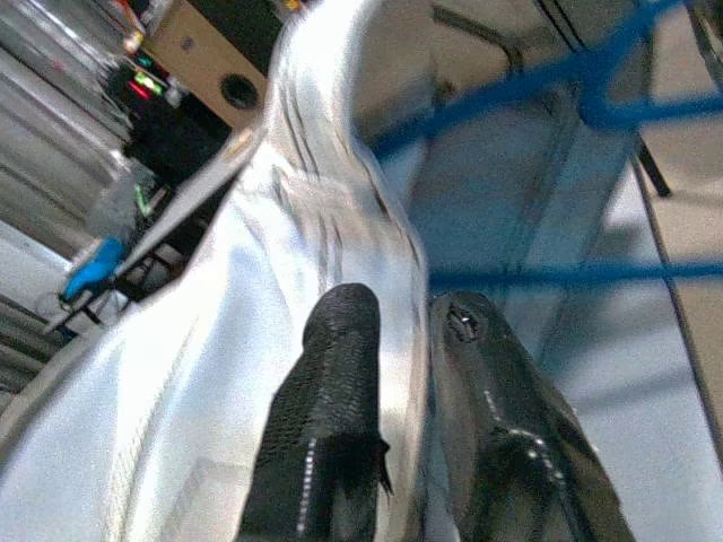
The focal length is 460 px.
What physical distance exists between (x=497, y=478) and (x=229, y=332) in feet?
0.29

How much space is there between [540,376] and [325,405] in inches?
1.31

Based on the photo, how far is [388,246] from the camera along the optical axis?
0.12 meters

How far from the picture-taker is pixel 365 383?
2.63 inches

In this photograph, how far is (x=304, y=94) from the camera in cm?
11.8

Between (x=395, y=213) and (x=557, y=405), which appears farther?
(x=395, y=213)

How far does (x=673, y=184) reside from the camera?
999mm

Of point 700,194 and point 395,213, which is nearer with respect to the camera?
point 395,213

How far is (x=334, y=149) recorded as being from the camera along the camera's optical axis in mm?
120

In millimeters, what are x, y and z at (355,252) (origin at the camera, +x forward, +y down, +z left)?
(124, -5, 3)

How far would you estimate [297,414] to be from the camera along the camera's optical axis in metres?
0.06

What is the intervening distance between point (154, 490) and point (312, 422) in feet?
0.22

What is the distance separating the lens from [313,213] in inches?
5.27

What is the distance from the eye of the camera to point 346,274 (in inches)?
4.86

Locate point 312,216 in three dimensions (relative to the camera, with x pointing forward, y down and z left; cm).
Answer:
(13.4, -1.6, 1.6)

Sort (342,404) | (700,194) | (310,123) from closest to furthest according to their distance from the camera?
1. (342,404)
2. (310,123)
3. (700,194)

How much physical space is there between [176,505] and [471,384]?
2.95 inches

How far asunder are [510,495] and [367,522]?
0.070ft

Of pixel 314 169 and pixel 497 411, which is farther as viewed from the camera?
pixel 314 169

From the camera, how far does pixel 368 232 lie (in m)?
0.12

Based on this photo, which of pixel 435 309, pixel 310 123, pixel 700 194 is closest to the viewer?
pixel 435 309

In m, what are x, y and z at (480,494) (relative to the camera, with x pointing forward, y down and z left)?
(0.064, 0.032, -0.016)
